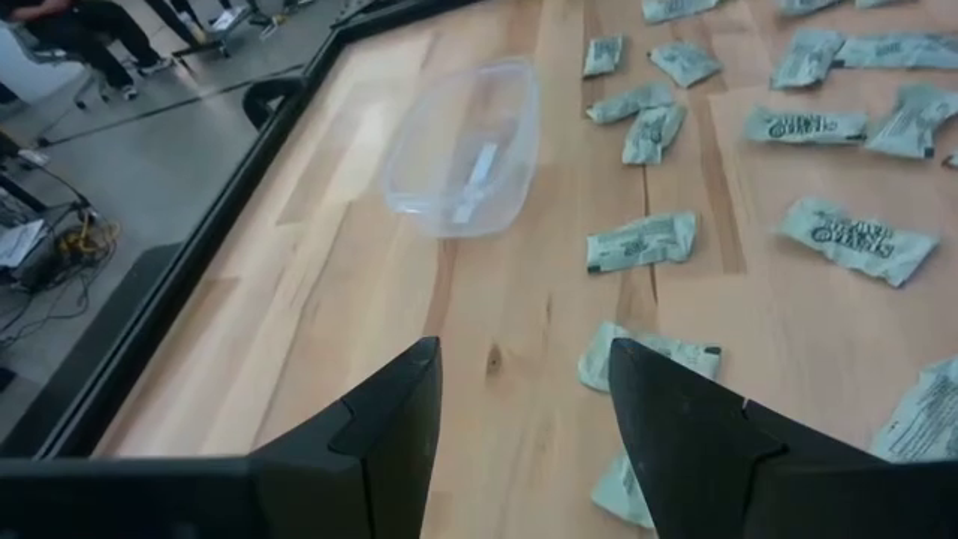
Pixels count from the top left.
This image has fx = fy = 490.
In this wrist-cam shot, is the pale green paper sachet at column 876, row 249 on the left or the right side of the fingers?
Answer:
right
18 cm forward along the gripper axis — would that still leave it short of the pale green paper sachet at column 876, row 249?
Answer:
no
